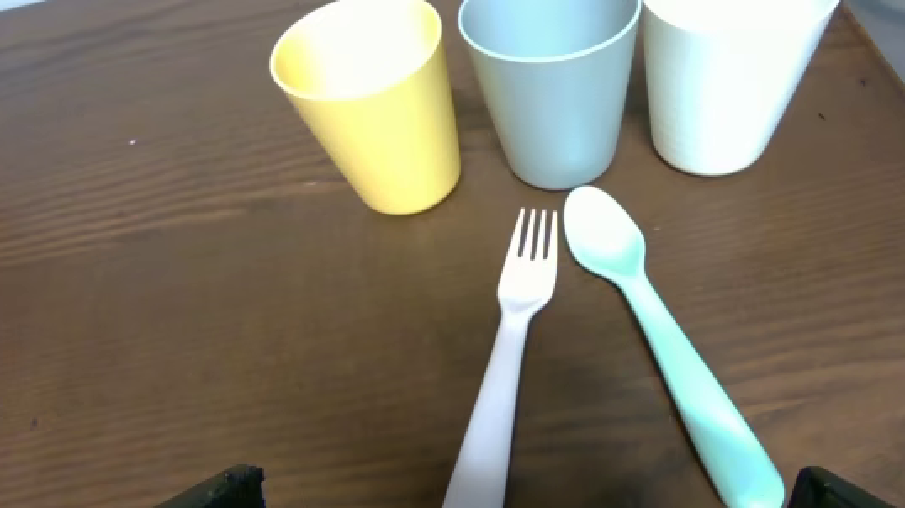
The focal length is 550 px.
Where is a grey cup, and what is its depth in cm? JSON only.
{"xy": [535, 98], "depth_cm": 22.8}
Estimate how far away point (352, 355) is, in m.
0.25
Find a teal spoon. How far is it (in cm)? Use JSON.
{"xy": [606, 241], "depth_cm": 25.3}
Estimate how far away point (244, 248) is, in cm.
29.1
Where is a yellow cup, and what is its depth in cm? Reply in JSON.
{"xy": [359, 66], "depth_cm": 26.8}
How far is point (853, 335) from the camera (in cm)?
21.9
